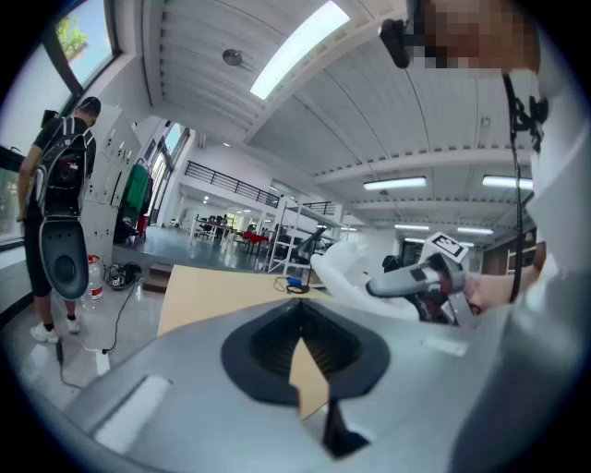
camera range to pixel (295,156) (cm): 269
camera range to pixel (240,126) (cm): 201
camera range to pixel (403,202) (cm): 320
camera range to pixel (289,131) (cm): 199
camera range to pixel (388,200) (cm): 349
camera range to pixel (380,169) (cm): 207
